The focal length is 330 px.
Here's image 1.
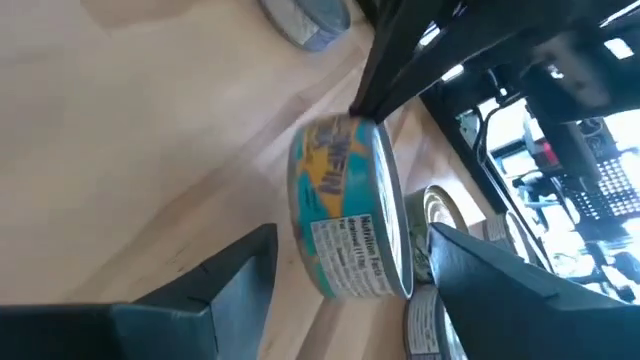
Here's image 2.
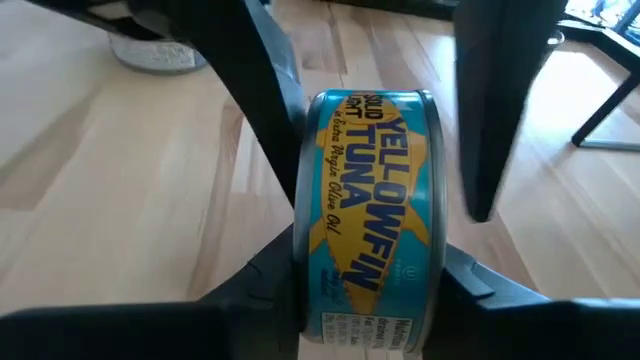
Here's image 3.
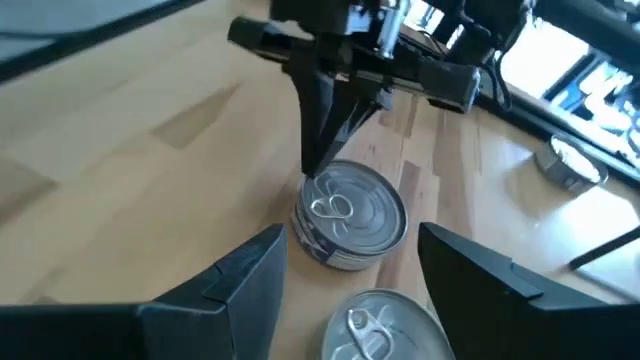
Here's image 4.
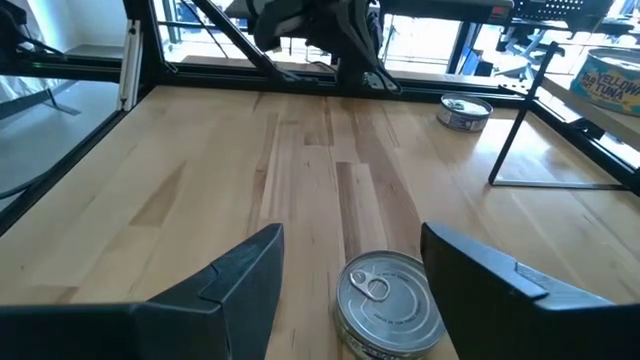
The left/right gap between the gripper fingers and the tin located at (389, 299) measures 1.4in right.
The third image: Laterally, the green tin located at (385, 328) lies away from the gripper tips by 0.9in right.
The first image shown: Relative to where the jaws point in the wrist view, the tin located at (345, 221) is 0.2in up.
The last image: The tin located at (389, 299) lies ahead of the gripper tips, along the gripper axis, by 4.0in.
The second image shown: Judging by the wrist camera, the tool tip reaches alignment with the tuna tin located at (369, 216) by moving up.
